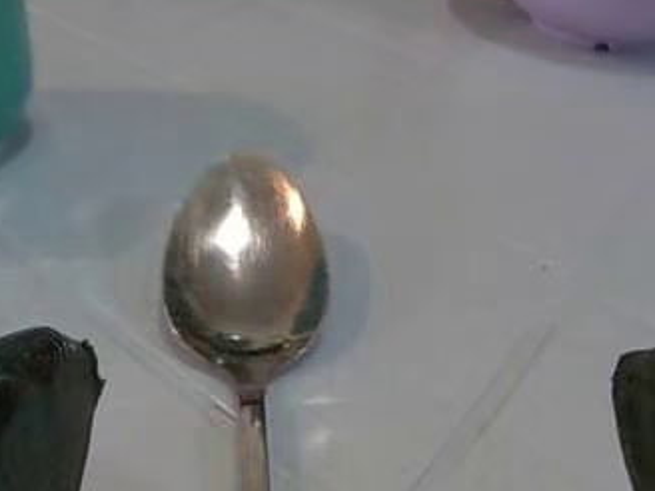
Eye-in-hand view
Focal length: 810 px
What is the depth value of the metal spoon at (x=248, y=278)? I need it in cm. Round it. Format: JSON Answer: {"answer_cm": 18}
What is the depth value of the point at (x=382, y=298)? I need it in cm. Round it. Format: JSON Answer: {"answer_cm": 22}
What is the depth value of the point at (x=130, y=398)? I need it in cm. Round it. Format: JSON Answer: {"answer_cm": 17}
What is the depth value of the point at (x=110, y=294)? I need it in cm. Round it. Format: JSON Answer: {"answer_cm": 21}
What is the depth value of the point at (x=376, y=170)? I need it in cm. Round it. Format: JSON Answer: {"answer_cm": 28}
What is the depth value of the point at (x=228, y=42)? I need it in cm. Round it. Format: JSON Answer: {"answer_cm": 36}
